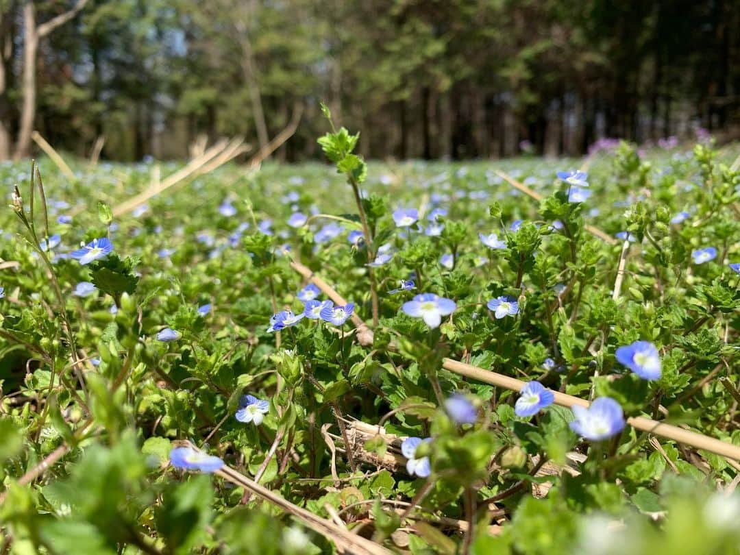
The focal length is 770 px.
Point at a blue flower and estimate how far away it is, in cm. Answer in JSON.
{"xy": [194, 460], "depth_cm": 16.0}
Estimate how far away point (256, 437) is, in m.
0.19
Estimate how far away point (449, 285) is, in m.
0.21
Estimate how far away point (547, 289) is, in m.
0.21
